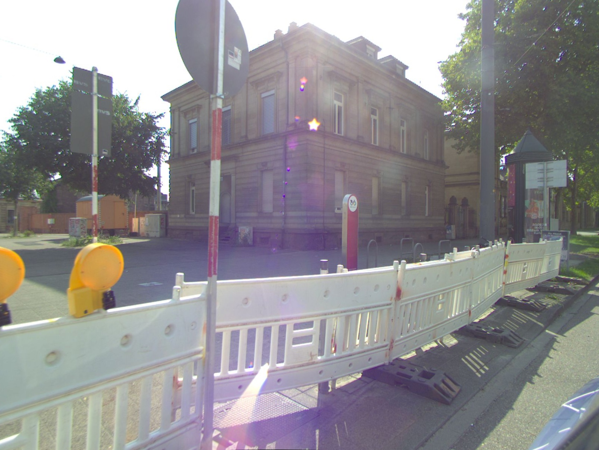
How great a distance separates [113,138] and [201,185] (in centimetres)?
557

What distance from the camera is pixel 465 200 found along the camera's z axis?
32.4 meters

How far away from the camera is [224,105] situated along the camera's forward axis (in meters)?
2.15

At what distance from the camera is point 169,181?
2551cm

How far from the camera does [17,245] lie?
4.68 ft

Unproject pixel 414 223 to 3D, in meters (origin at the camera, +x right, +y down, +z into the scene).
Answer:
(7.47, -0.10, 24.81)

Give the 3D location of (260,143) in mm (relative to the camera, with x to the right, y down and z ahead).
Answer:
(-2029, -4027, 19092)

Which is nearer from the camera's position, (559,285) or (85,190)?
(559,285)

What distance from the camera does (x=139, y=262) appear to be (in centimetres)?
1201

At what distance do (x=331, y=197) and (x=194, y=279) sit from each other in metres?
11.0

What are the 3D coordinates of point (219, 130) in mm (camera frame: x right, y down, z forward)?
(-475, -537, 2171)

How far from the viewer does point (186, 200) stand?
79.2 feet

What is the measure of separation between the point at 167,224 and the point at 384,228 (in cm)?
1508

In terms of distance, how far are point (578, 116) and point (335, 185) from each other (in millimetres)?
13190

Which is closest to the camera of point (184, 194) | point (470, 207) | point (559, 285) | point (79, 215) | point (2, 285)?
point (2, 285)

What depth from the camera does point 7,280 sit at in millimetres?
8390

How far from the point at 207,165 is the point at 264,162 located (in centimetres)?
535

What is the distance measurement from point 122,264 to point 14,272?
2831mm

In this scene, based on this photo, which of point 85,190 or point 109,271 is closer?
point 109,271

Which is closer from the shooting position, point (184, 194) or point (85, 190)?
point (85, 190)

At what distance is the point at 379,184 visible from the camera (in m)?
22.0

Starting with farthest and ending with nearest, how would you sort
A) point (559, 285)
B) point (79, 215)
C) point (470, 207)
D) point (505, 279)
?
point (470, 207) → point (79, 215) → point (559, 285) → point (505, 279)

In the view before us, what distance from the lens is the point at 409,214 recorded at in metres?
24.4
